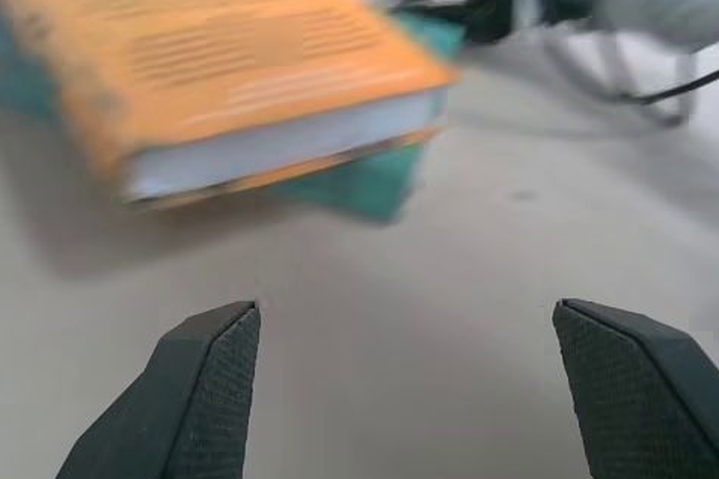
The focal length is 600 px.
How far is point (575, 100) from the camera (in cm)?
38.6
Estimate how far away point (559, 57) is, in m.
0.422
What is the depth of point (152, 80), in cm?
22.7
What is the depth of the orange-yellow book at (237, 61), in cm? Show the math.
Real size ≈ 16.8 cm
Edge pixels: (44, 61), (437, 61)
Apparent size = 437 - 44 = 393 px
Distance from the camera = focal length · real size / apparent size = 600 · 16.8 / 393 = 25.6 cm
